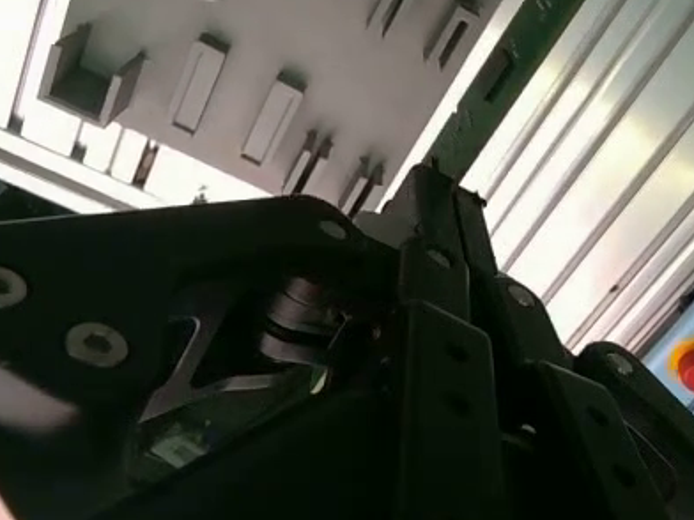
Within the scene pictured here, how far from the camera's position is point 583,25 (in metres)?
0.38

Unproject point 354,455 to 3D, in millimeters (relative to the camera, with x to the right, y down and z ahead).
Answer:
(1, 22, 79)

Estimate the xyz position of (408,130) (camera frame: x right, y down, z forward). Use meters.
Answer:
(0.037, -0.078, 0.417)

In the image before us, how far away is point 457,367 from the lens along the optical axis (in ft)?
0.30

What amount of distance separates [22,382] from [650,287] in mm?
470

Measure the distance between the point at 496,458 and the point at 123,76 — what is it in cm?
34.6

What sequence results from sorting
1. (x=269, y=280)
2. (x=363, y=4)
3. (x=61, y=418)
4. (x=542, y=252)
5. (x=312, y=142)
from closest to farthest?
(x=61, y=418), (x=269, y=280), (x=363, y=4), (x=312, y=142), (x=542, y=252)

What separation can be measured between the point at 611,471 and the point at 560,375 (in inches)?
0.77

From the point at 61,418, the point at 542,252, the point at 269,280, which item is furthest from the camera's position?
the point at 542,252

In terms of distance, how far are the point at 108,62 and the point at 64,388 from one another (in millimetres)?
378

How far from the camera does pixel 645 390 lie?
116 mm

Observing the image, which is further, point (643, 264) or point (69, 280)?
point (643, 264)

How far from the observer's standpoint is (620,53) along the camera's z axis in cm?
39.1

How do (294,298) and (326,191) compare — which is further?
(326,191)

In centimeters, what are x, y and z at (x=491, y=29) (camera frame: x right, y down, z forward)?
(8.1, -13.0, 38.9)

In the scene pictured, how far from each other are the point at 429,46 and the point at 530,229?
142mm

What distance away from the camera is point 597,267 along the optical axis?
0.47 m

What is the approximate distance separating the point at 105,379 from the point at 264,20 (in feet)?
1.14

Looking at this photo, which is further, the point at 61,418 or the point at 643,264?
the point at 643,264

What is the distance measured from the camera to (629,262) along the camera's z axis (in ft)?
1.52

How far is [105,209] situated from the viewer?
471 millimetres

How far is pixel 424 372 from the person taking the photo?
8.7 centimetres

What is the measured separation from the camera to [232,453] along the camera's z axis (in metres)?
0.07
